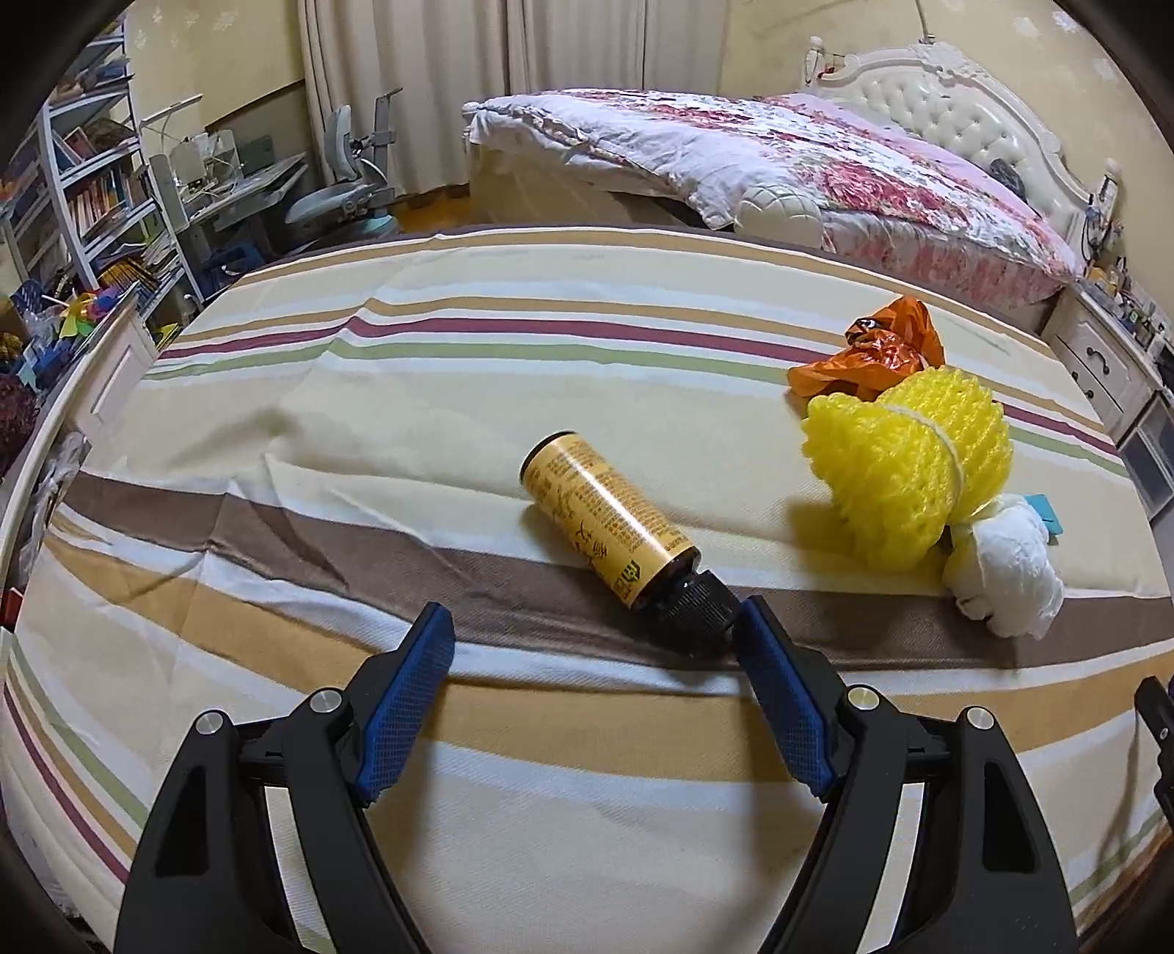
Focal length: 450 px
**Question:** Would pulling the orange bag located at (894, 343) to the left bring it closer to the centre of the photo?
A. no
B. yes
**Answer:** B. yes

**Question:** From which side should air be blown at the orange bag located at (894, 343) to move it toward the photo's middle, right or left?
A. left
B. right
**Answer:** B. right

